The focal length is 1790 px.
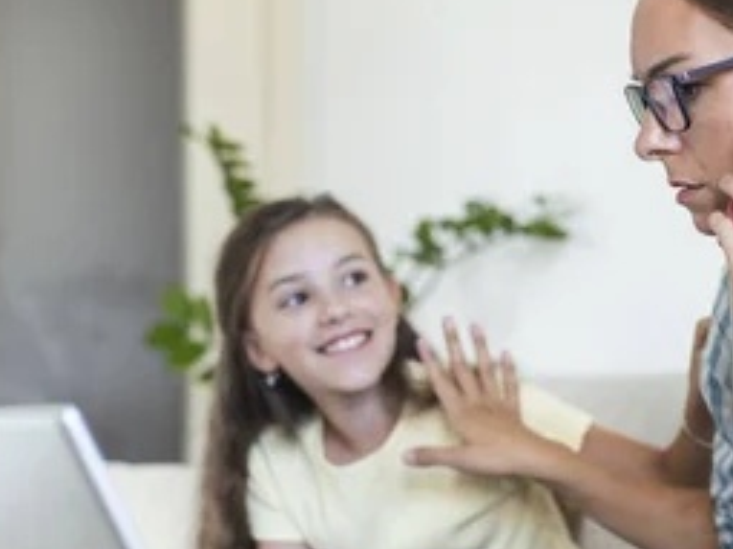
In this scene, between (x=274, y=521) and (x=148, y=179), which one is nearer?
(x=274, y=521)

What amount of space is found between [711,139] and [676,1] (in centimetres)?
10

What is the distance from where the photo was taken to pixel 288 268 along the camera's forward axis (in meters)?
1.97

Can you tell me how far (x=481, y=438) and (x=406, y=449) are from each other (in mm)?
151

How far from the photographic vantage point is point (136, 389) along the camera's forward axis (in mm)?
3370

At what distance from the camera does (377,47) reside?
10.7ft

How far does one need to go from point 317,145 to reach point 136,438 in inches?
25.8

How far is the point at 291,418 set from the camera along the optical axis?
2069 mm

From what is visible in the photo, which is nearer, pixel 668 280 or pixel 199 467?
pixel 199 467

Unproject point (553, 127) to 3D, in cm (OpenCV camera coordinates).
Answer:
(29, -23, 280)

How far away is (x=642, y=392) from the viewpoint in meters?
2.12

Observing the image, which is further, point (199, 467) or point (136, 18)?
point (136, 18)

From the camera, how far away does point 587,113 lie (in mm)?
2718

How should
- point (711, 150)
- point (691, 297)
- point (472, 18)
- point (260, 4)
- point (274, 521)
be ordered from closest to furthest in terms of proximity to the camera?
point (711, 150) → point (274, 521) → point (691, 297) → point (472, 18) → point (260, 4)

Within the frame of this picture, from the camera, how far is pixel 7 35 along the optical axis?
10.6 feet

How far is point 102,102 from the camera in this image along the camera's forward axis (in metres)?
3.36

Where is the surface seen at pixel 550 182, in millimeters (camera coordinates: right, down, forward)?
(289, -144, 2803)

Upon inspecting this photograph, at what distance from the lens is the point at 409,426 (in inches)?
78.7

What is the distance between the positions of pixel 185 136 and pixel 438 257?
70cm

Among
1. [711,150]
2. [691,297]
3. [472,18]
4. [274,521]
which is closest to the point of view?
[711,150]

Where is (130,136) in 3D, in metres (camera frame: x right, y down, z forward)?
(-0.44, -0.26, 3.39)

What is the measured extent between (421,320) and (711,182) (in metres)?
1.89

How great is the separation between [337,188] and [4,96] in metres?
0.63
